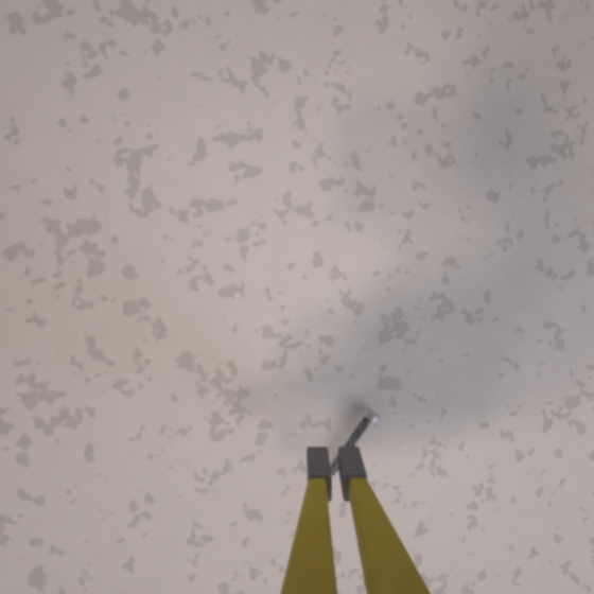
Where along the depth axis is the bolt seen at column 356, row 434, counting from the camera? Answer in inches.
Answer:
The bolt seen at column 356, row 434 sits about 5.3 in away.
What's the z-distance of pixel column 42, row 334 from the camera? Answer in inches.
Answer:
Around 4.9 in.
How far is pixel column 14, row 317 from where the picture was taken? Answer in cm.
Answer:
Approximately 12.4 cm.
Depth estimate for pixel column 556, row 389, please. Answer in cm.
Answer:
14.7 cm or so.
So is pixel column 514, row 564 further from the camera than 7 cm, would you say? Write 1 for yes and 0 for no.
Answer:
1
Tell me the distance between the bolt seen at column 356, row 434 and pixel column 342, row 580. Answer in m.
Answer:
The distance is about 0.070 m.
